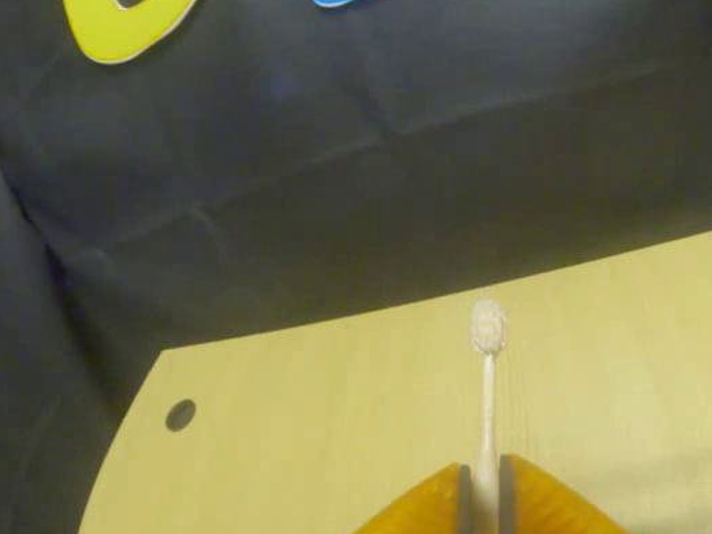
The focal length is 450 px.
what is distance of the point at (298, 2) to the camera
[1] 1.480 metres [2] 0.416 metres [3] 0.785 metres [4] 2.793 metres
2
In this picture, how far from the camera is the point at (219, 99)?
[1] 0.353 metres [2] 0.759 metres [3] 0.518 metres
3
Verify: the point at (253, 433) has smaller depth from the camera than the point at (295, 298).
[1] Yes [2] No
1
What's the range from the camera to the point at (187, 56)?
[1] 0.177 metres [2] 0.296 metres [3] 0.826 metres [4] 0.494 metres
4
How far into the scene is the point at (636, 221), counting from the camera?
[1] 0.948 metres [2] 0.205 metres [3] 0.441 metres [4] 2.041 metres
3
